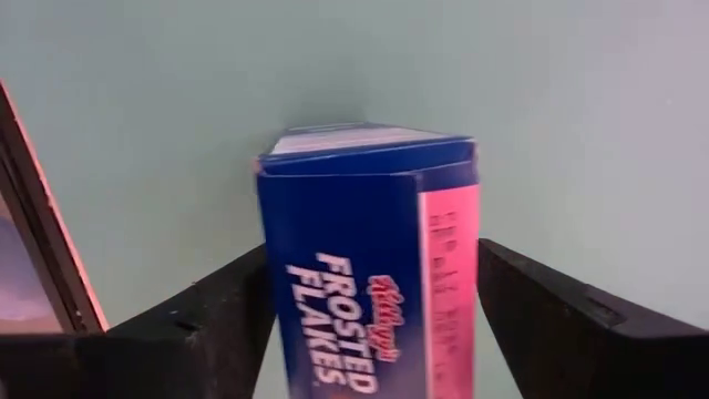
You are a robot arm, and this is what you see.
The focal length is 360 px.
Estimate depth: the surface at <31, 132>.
7.1 in
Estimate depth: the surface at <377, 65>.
7.1 in
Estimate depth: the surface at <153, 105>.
7.1 in
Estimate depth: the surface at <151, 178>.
7.4 in
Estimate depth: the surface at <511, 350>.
3.5 in
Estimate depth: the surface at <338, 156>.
2.8 in
